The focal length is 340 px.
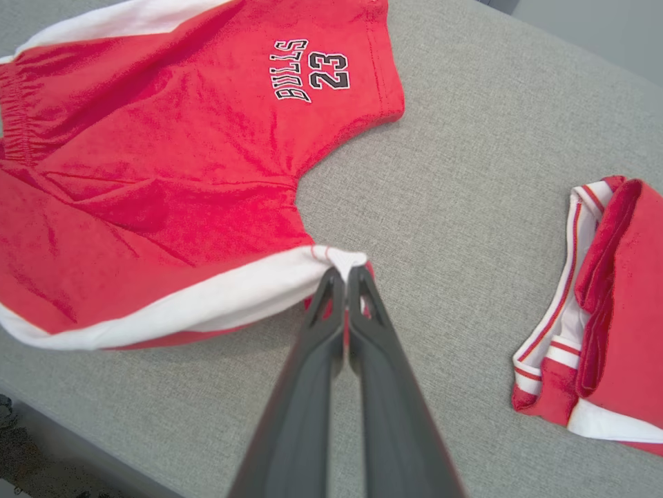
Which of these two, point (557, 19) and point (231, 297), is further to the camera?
point (557, 19)

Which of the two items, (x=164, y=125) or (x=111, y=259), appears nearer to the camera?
(x=111, y=259)

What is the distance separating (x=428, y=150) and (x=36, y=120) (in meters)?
0.287

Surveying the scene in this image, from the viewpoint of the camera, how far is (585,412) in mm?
219

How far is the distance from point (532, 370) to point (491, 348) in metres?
0.028

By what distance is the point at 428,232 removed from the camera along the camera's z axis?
249 mm

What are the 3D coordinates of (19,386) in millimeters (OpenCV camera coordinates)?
(-225, 99, 238)

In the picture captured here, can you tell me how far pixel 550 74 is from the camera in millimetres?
306

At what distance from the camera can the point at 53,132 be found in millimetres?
238

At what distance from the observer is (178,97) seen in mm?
253

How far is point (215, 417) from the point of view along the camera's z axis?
228 mm

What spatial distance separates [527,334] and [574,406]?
0.178 feet

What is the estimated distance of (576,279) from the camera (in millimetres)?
235

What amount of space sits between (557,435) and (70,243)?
13.54 inches

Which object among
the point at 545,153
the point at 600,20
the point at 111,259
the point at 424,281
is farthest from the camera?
the point at 600,20

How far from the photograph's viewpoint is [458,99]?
0.281 metres

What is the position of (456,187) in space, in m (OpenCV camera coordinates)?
(0.096, -0.047, 0.259)
